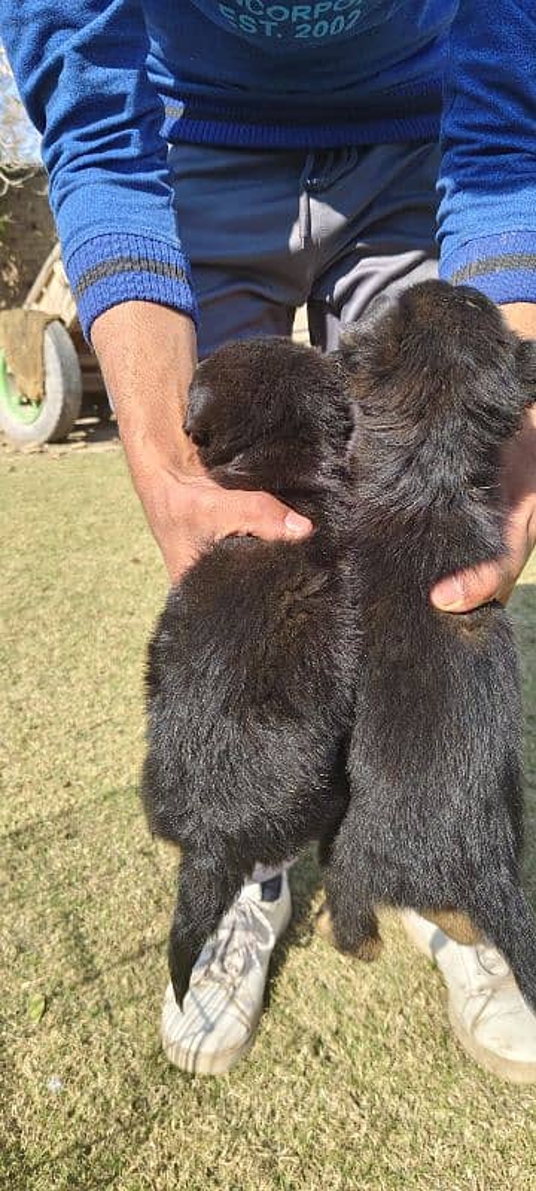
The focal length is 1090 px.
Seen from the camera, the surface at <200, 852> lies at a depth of eighty centimetres.
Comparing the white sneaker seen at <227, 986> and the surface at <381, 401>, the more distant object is the white sneaker seen at <227, 986>.
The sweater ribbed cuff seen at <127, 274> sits ninety-one centimetres from the camera.
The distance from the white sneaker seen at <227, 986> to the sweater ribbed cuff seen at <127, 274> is sixty-eight centimetres.
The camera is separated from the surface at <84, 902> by one hundred nineteen centimetres.
